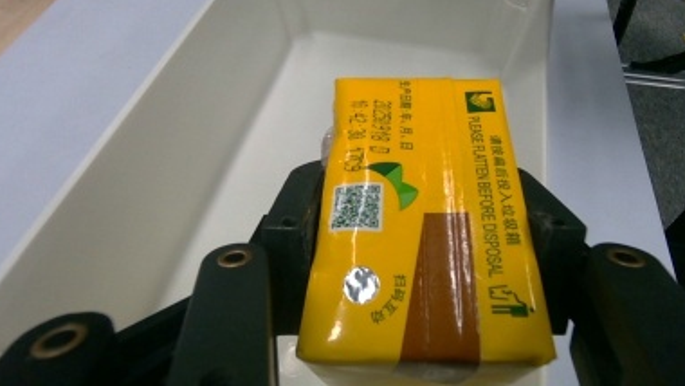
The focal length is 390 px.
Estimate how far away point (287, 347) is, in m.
0.198
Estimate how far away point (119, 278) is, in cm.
18.4
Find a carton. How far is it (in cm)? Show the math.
Pixel: (417, 244)
Edge pixels: (320, 219), (525, 222)
Apparent size = √((525 - 320)² + (222 - 219)²) = 205 px
True size ≈ 4.3 cm
Distance from the camera = focal length · true size / apparent size = 390 · 4.3 / 205 = 8.2 cm
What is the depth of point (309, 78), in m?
0.298
